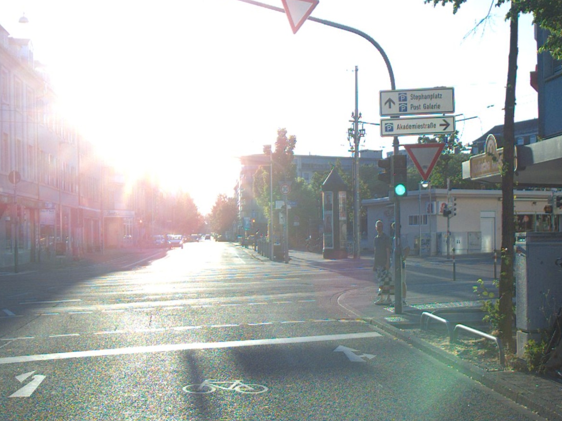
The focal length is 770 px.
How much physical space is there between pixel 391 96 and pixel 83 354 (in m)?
8.35

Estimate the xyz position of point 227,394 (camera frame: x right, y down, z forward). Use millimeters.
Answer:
(-539, 1750, 7681)

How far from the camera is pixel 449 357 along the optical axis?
31.9 ft

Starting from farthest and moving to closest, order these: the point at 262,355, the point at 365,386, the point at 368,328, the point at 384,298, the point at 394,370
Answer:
the point at 384,298 → the point at 368,328 → the point at 262,355 → the point at 394,370 → the point at 365,386

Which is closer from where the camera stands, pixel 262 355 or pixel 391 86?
pixel 262 355

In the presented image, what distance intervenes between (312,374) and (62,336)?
519 cm

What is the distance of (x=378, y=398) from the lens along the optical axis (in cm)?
743

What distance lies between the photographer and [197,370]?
8887mm

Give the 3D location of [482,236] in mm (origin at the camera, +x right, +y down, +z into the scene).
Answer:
(13235, 1643, 50419)

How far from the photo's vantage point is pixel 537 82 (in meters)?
19.4

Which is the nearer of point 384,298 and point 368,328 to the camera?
point 368,328

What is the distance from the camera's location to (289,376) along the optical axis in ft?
28.3

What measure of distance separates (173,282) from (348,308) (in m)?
9.91

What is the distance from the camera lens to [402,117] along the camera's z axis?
51.2 ft

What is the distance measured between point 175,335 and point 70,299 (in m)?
8.11

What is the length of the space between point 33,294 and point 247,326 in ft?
32.8

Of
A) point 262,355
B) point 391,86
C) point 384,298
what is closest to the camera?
point 262,355

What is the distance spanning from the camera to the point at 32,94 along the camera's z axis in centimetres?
4965

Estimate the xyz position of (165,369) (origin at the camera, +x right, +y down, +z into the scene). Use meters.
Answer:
(-1.34, 1.77, 8.96)

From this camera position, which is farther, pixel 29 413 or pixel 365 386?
pixel 365 386

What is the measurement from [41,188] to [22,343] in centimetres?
4237

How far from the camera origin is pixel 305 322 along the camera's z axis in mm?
14113

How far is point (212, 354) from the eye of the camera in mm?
10207
